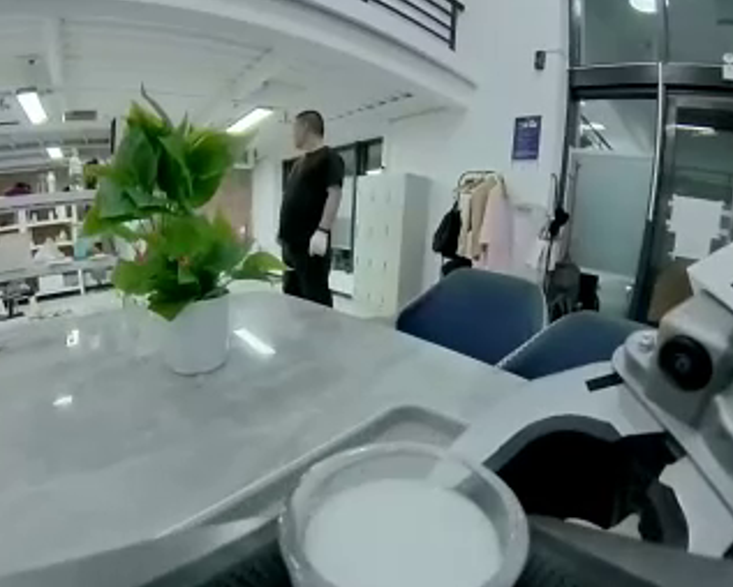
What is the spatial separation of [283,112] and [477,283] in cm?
438.4

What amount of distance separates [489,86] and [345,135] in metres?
2.506

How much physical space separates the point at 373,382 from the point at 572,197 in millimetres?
3745

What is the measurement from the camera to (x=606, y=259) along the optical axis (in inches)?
121.01

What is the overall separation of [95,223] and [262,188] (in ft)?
20.613

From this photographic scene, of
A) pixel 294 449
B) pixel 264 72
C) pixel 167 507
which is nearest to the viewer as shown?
pixel 167 507

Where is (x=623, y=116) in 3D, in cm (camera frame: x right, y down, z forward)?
(248.4, -186.9, 285.7)

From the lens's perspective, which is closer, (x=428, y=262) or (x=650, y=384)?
(x=650, y=384)

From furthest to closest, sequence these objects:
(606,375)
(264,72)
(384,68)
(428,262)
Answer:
1. (428,262)
2. (264,72)
3. (384,68)
4. (606,375)

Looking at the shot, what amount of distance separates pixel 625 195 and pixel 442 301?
3156 millimetres

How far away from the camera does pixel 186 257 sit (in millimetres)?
401

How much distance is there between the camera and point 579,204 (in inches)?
127.59

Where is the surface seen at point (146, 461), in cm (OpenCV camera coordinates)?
(-19.4, 13.8, 25.7)

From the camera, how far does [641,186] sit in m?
2.760

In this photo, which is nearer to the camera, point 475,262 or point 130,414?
point 130,414

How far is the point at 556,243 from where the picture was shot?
3095 millimetres

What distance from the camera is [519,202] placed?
3.268m

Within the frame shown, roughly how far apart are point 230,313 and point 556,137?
11.832ft

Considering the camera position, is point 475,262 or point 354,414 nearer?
point 354,414

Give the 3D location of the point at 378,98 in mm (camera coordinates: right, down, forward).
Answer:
(122, -2643, 4520)

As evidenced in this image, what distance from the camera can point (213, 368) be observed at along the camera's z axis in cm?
44.0

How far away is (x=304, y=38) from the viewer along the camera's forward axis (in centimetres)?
251.2

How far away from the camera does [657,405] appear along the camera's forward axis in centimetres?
8.8
